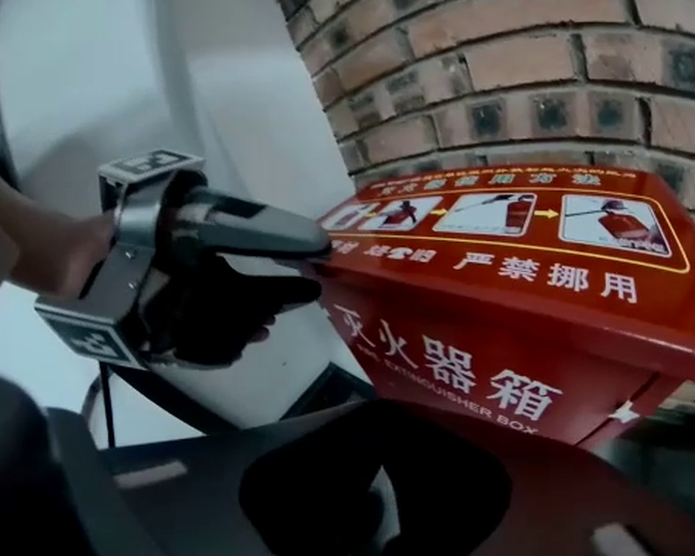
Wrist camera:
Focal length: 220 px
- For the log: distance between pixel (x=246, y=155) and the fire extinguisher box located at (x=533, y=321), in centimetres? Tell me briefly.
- The distance from pixel (x=246, y=155) to the fire extinguisher box located at (x=533, y=321) is 40.3 centimeters.
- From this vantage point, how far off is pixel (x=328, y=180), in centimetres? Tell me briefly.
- Pixel (x=328, y=180) sits 38.0 centimeters from the camera.
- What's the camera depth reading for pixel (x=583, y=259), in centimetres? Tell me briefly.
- Along the camera's viewing axis, pixel (x=583, y=259) is 6.7 centimeters out.
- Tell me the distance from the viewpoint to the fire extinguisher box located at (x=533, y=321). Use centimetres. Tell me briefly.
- In camera coordinates, the fire extinguisher box located at (x=533, y=321) has a depth of 7.1 centimeters.
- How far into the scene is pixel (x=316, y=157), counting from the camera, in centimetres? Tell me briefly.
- The estimated depth of pixel (x=316, y=157) from the camera is 35.8 centimeters.
